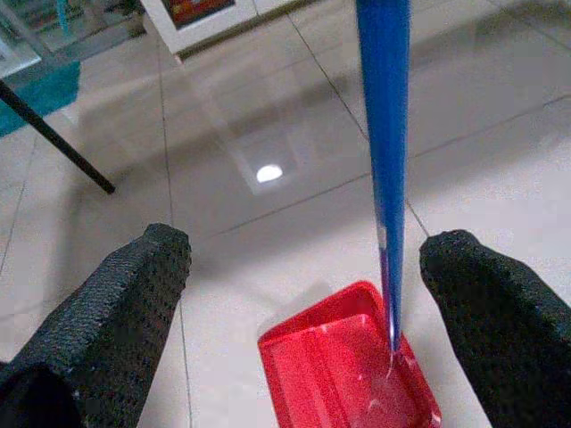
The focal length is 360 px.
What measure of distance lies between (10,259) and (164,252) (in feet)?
4.104

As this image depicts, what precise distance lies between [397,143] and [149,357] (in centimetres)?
13.7

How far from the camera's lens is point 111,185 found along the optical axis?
42.51 inches

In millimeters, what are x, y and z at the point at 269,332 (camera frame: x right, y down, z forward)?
(-29, 230, 683)

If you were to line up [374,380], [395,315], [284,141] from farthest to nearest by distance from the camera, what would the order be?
1. [284,141]
2. [374,380]
3. [395,315]

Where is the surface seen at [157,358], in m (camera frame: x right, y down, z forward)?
(-0.028, 0.033, 0.080)

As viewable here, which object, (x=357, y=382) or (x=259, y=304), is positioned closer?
(x=357, y=382)

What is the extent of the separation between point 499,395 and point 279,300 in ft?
2.268

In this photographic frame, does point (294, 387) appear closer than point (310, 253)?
Yes

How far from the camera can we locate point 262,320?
733 millimetres

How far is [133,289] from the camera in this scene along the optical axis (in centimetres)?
6.9

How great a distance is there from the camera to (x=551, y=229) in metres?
0.668

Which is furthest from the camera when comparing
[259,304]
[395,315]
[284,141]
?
[284,141]

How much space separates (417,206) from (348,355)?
34.5 centimetres

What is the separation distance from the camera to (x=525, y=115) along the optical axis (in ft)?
2.675

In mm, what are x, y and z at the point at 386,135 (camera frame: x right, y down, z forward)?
(46, -34, 162)

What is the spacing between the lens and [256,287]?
2.549 feet

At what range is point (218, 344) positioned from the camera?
73.3 centimetres

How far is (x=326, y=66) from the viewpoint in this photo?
109.8 cm

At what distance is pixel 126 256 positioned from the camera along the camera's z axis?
0.074m

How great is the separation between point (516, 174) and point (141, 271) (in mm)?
854

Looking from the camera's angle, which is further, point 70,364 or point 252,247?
point 252,247

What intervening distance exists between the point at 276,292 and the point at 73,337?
2.356ft
